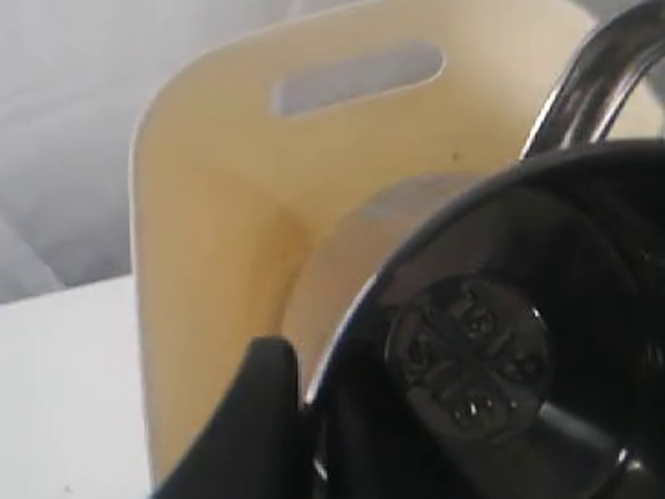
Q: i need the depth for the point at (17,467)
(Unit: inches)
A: 16.4
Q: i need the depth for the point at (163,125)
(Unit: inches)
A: 13.3
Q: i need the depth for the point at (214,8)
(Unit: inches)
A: 16.2
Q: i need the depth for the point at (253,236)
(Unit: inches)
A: 15.3
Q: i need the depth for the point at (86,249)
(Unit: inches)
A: 21.2
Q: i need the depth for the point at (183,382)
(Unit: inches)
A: 10.9
